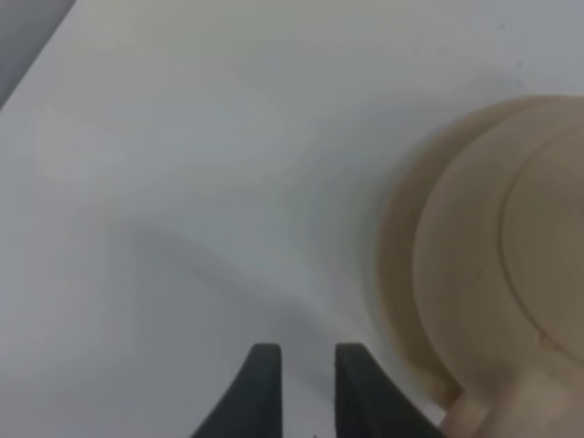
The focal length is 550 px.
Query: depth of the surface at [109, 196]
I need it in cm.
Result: 22.0
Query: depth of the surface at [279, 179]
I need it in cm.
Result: 20.9
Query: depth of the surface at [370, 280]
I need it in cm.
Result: 19.9
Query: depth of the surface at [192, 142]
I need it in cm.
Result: 21.6
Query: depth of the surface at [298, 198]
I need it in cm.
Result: 20.6
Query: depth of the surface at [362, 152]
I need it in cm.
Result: 20.4
